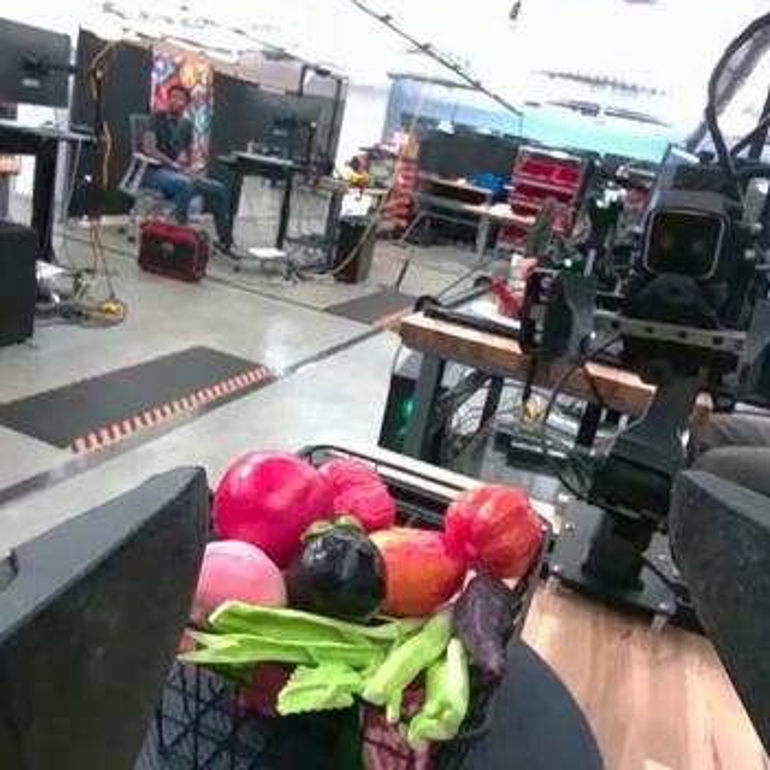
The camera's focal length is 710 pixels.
Operator: width of the dark eggplant at (x=334, y=575)? [inches]
Robot: 2.3 in
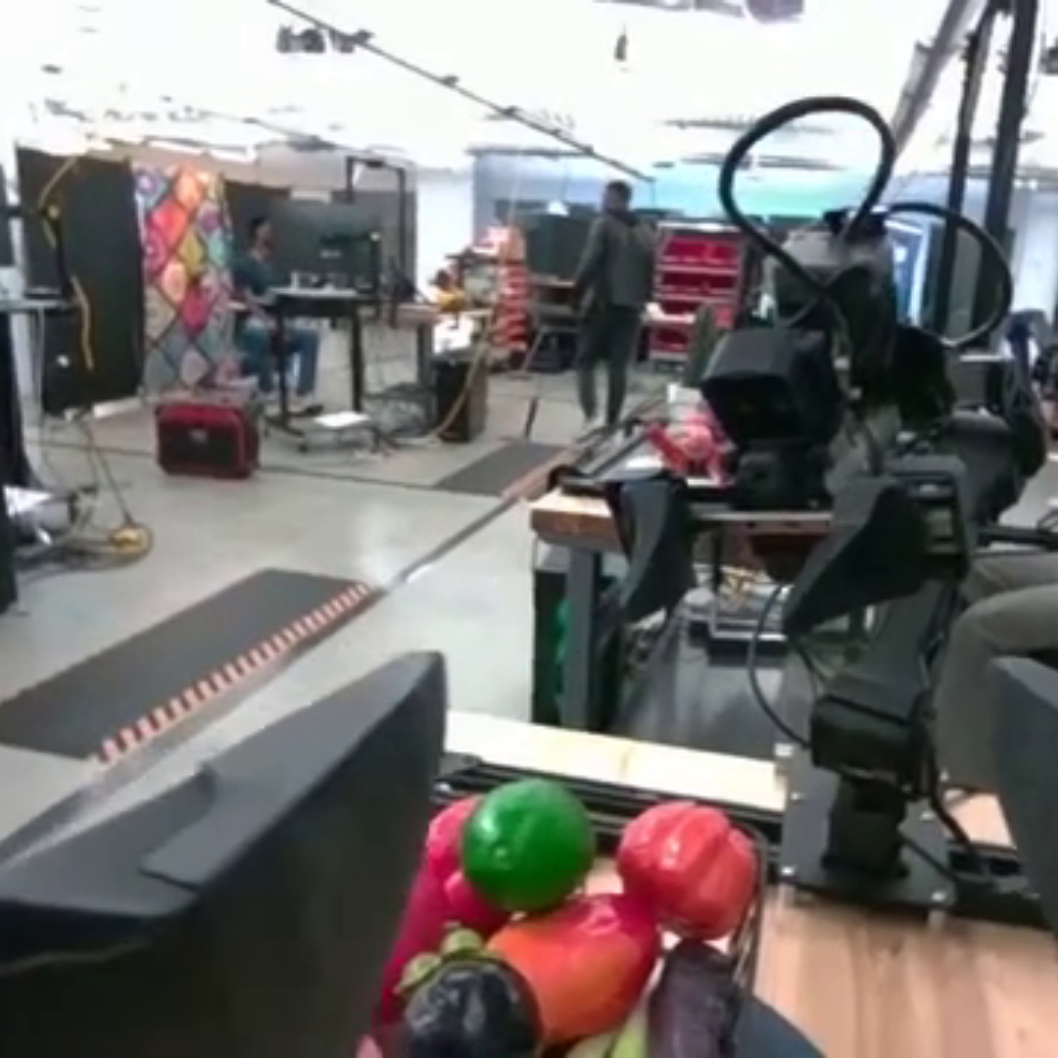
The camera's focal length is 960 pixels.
Operator: width of the green round fruit? [inches]
Robot: 2.6 in
